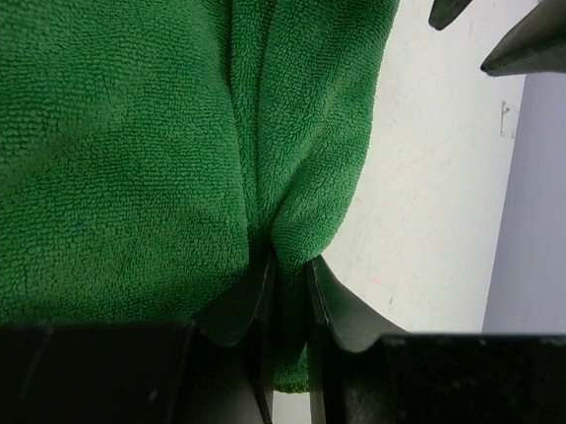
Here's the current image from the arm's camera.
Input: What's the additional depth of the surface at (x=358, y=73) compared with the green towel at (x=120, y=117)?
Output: by 0.026 m
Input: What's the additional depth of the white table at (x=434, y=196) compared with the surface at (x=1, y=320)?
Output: by 0.234 m
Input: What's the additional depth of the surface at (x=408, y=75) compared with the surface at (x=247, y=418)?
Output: by 0.193 m
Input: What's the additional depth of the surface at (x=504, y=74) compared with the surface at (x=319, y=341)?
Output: by 0.022 m
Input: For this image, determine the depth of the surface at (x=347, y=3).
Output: Close to 0.119 m.
